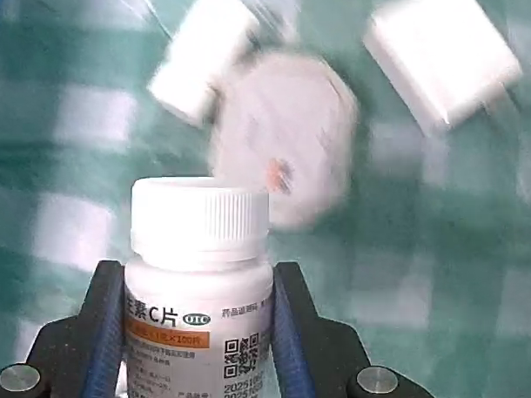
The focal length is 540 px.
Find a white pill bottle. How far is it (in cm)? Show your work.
Position in the image: (200, 270)
Endpoints: (125, 312), (271, 314)
Size in the image = sqrt((271 - 125)^2 + (314 - 312)^2) = 146 px
Actual size ≈ 3.0 cm
Distance = focal length * actual size / size in the image = 540 * 3.0 / 146 = 11.1 cm
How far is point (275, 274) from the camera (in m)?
0.115
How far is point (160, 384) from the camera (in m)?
0.104
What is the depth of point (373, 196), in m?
0.215
